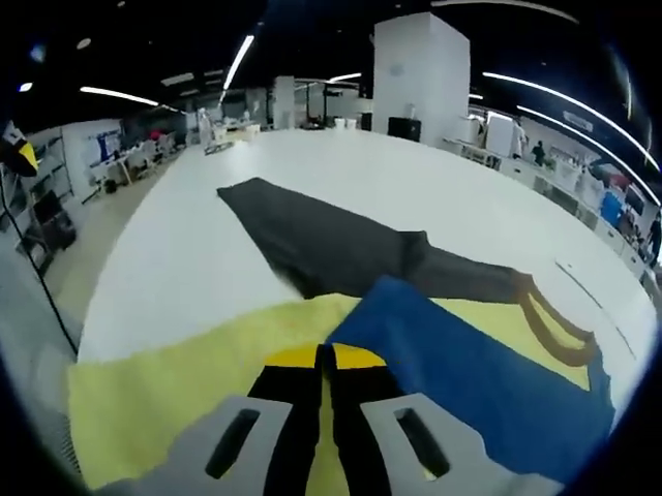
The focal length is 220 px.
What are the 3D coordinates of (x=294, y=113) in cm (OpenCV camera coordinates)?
(-93.7, -391.5, 542.6)

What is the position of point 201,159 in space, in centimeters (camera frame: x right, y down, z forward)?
(-46.2, -32.7, 66.4)

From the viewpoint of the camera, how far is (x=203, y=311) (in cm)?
14.6

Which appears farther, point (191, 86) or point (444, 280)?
point (191, 86)

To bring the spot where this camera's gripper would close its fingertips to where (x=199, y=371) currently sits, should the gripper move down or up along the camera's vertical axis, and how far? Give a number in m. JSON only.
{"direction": "down", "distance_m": 0.021}

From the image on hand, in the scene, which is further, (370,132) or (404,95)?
(404,95)

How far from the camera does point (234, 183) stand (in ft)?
1.281

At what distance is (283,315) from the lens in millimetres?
144

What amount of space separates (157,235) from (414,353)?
1.068 ft

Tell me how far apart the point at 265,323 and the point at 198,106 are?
730.4cm

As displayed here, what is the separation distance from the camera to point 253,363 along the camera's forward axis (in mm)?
114

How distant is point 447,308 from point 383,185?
0.920 ft

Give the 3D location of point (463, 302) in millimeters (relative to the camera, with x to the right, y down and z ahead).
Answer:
(112, 44, 150)

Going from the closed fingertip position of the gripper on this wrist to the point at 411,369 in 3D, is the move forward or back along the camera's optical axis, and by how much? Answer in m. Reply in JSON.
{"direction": "back", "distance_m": 0.020}

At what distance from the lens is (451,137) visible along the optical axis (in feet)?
7.542

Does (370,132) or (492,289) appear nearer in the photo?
(492,289)

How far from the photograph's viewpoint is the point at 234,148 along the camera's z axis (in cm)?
79.6

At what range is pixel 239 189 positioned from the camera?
353mm

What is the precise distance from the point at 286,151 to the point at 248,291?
1.964 feet

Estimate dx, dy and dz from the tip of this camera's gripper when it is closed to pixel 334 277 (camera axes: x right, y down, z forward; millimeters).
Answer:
(-5, -32, 50)

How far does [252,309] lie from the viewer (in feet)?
0.494

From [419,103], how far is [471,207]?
2.592m

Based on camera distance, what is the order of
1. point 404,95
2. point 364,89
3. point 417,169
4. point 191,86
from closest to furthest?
point 417,169 < point 404,95 < point 364,89 < point 191,86

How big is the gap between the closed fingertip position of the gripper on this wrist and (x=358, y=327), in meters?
0.011

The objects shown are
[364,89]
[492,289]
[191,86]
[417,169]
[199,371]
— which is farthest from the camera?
[191,86]

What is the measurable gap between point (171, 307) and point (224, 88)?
7.110m

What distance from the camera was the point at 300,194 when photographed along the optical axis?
1.064 feet
